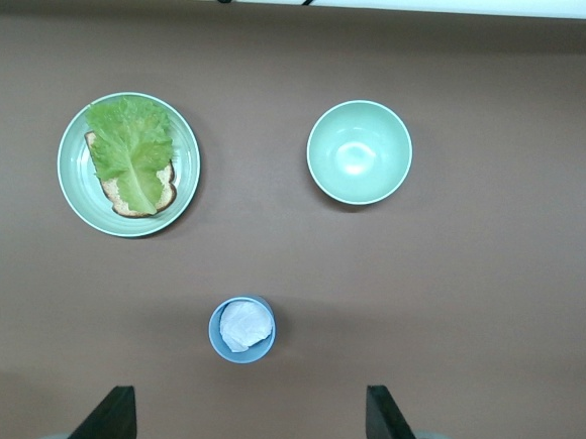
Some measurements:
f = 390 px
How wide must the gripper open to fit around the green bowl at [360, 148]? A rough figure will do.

0.13 metres

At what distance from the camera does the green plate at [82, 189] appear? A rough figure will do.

0.55 metres

